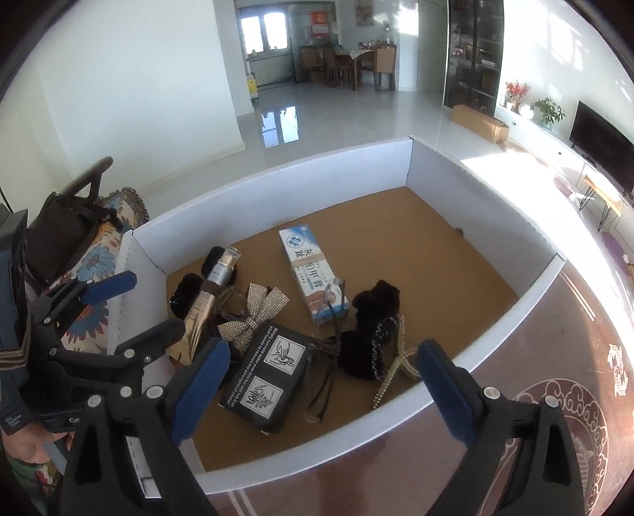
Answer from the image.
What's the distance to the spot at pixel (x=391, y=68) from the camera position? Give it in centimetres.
roughly 278.5 cm

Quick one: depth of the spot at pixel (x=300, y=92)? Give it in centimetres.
roughly 327.2 cm

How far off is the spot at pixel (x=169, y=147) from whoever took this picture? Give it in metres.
roughly 1.502 m

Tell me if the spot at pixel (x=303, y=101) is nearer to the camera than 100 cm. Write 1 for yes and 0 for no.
0

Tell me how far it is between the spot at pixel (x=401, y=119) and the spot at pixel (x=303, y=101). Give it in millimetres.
roughly 1523 mm

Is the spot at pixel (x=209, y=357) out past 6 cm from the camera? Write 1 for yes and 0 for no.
1

